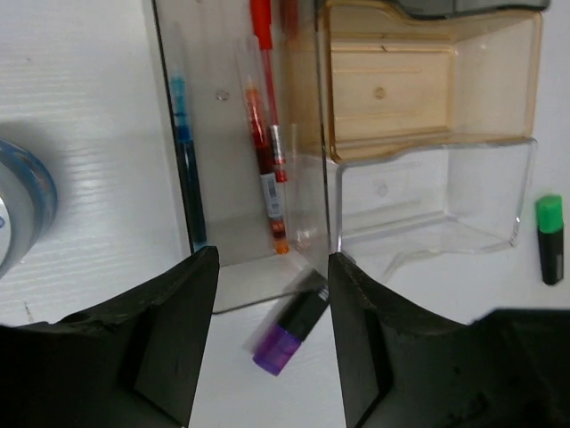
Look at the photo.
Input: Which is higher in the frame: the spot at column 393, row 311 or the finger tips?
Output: The finger tips
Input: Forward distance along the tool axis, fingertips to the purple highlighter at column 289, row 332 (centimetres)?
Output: Approx. 1.6 centimetres
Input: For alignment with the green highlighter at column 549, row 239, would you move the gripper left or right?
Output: Right
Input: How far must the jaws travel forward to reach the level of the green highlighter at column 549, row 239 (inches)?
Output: Approx. 5.2 inches
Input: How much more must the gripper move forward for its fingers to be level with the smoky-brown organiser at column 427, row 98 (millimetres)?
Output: Approx. 169 millimetres
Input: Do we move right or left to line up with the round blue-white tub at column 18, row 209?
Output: Left
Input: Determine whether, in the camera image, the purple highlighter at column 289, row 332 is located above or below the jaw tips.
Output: Below
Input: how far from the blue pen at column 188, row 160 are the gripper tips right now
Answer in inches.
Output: Approx. 3.8 inches
